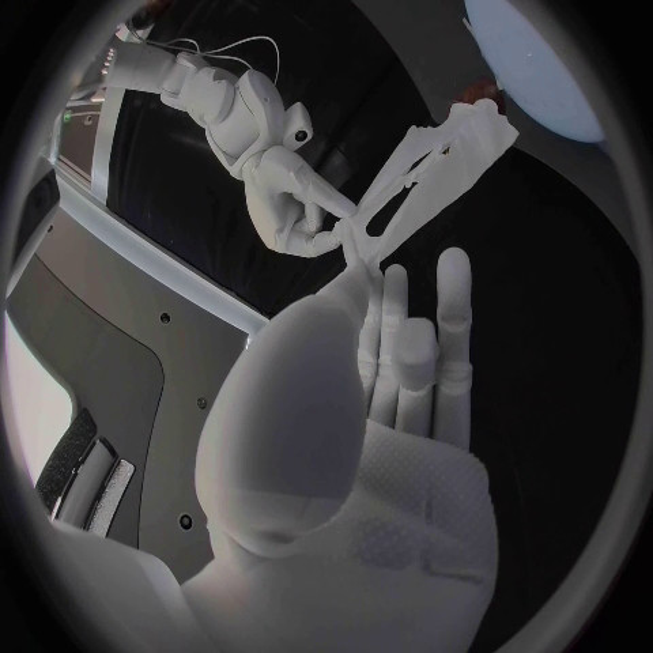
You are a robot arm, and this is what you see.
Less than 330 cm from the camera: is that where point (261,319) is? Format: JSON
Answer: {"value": true}
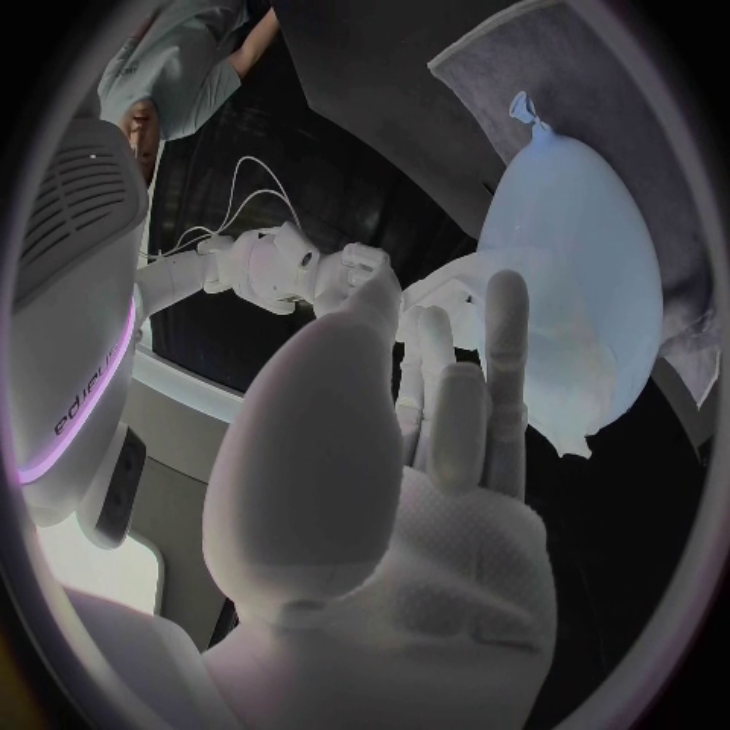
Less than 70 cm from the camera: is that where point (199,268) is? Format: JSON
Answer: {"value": true}
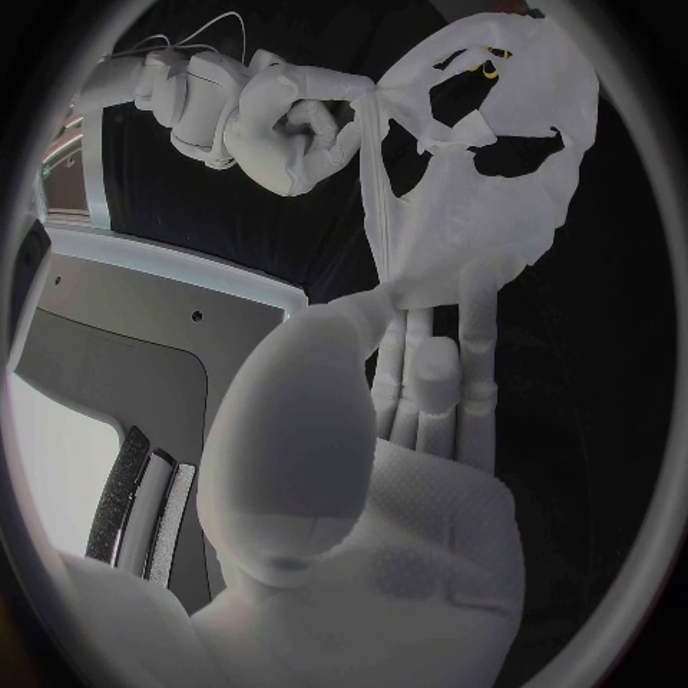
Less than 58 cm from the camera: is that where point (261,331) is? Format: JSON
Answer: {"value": false}
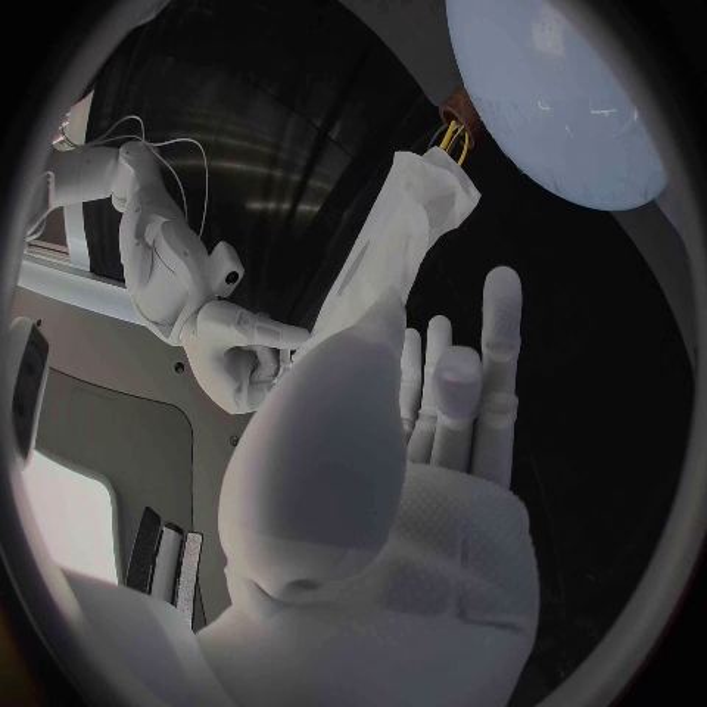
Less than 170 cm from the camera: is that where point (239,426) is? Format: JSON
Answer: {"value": true}
